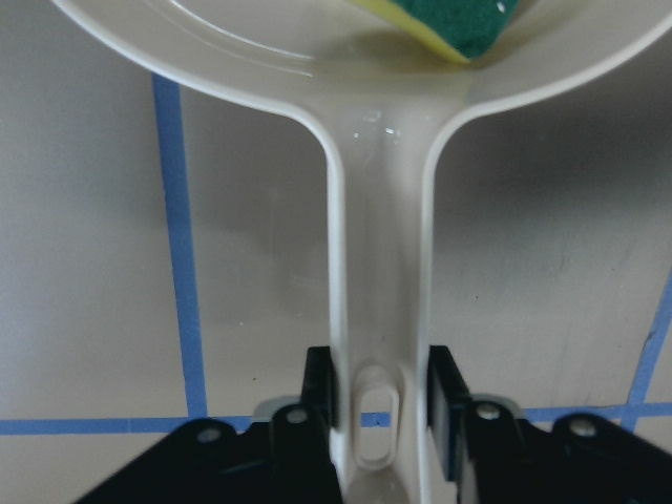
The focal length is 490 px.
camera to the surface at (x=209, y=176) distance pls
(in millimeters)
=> 203 mm
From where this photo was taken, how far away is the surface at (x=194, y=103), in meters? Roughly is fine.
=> 0.19 m
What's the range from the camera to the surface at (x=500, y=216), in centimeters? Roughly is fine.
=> 22 cm
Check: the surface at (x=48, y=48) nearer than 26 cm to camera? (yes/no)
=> yes
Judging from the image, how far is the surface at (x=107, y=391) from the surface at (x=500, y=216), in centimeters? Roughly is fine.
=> 21 cm
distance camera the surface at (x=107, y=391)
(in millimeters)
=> 240 mm
